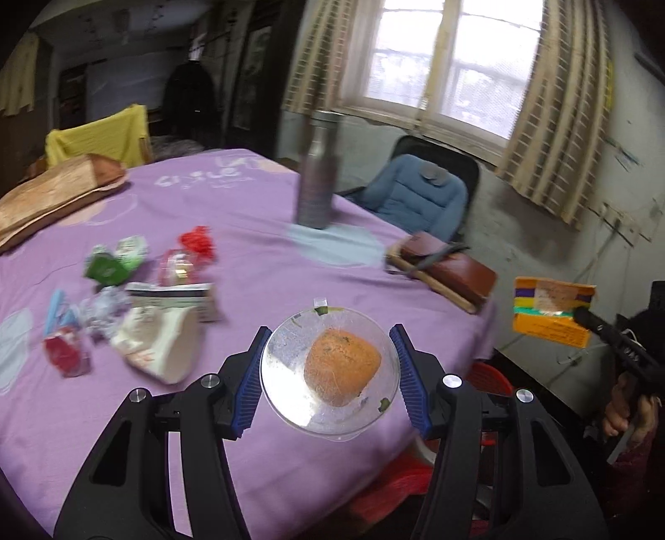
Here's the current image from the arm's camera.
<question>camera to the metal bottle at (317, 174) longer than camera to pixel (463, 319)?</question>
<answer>yes</answer>
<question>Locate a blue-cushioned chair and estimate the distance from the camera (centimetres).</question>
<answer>(419, 195), 106.1 cm</answer>
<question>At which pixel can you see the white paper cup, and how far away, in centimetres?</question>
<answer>(160, 348), 18.3 cm</answer>
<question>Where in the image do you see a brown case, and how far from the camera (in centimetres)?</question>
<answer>(449, 266), 34.7 cm</answer>
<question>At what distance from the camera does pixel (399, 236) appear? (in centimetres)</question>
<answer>46.9</answer>
